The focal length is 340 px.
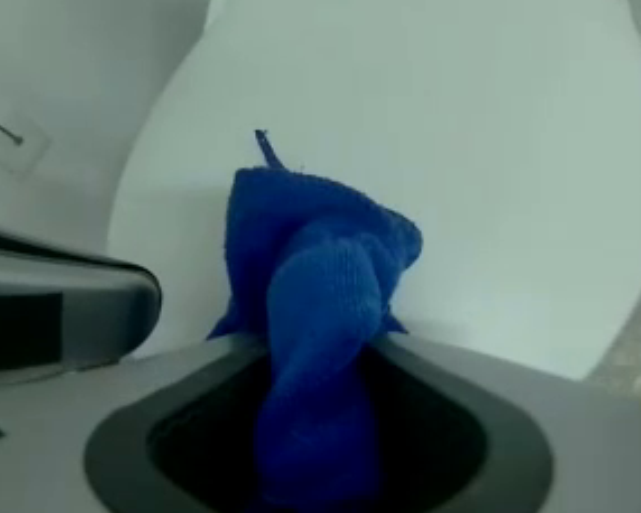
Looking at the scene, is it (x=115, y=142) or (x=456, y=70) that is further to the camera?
(x=115, y=142)

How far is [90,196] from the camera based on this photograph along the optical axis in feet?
1.904

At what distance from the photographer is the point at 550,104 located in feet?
0.465

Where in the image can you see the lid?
(451,113)

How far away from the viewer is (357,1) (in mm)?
205

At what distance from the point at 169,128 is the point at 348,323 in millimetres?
218

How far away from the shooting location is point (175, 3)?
0.605m

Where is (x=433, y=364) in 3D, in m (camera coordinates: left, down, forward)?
(-0.028, 0.027, 0.084)

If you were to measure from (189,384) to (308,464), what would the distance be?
4.2 centimetres

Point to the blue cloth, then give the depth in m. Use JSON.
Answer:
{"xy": [312, 314], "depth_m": 0.097}

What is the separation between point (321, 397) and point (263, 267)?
4.9 cm

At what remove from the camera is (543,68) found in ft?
0.480

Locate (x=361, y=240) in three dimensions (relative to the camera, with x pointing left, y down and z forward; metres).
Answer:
(-0.014, -0.005, 0.114)

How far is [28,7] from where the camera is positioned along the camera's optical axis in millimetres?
349

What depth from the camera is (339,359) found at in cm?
9.2

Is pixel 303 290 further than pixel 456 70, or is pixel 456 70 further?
pixel 456 70

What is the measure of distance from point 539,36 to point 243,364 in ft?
0.735

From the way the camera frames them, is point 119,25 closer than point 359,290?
No

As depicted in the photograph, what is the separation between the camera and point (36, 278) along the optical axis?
0.219ft
